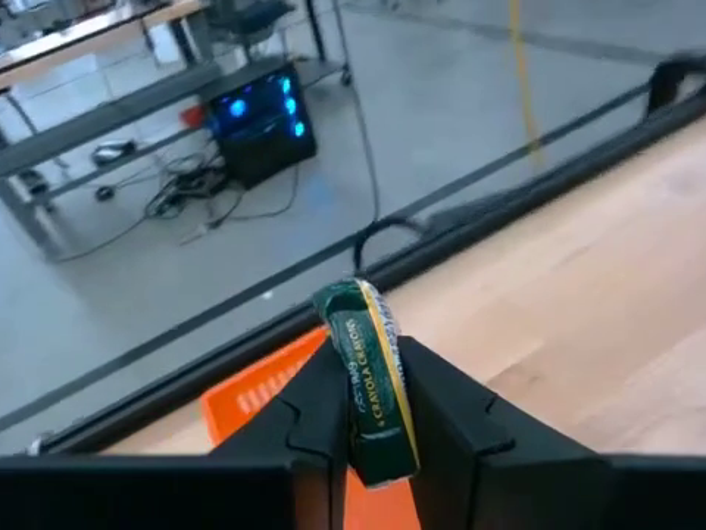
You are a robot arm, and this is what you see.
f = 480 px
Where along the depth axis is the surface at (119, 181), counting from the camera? roughly 2.82 m
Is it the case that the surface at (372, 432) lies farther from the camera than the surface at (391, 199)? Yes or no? no
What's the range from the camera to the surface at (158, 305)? roughly 1.86 m
